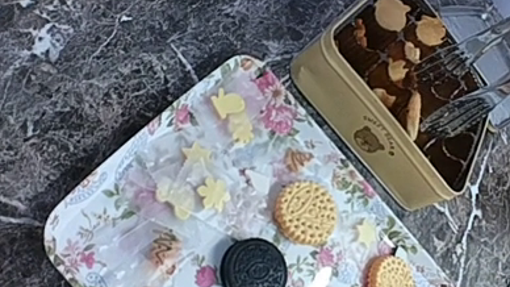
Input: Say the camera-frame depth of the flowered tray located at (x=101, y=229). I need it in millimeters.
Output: 239 mm
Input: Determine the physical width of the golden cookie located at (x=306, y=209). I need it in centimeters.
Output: 4.8 cm
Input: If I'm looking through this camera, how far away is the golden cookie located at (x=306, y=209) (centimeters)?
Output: 32.1 cm
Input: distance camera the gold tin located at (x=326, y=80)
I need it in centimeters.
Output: 36.2 cm
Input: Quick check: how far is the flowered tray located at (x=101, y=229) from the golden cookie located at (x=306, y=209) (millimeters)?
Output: 144 mm
